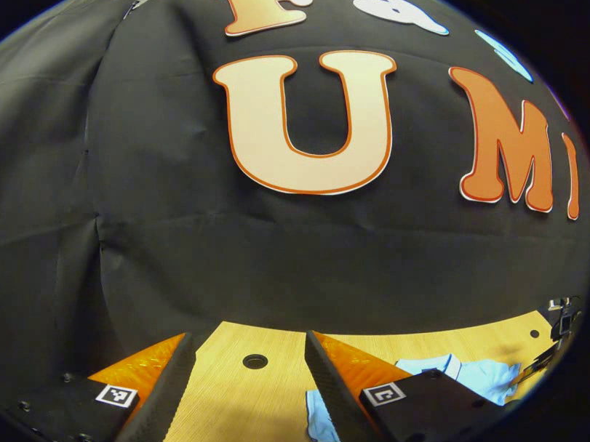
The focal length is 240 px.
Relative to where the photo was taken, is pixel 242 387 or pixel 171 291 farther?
pixel 171 291

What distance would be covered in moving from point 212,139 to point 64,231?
410 millimetres

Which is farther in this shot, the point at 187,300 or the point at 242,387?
the point at 187,300

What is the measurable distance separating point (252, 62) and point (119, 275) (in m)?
0.625

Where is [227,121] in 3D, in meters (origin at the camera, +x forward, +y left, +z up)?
(0.431, 0.131, 0.241)

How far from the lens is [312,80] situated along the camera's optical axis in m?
0.366

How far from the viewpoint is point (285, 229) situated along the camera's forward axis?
0.454 meters

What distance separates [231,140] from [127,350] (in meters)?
0.638

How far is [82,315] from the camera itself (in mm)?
319

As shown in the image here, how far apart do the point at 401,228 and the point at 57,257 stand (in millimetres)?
708

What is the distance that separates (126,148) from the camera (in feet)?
1.306

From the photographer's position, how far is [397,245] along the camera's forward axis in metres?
0.420

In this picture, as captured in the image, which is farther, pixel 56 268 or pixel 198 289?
pixel 198 289

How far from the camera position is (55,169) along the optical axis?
0.291 m

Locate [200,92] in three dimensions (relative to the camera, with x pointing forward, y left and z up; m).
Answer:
(0.440, 0.203, 0.352)

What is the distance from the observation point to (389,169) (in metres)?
0.383

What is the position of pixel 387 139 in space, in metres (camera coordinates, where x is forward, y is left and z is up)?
(0.361, -0.166, 0.160)

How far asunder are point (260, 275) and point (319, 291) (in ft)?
0.440

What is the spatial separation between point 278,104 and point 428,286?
1.695 feet

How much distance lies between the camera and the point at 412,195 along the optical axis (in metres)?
0.386

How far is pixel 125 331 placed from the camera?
0.404 m
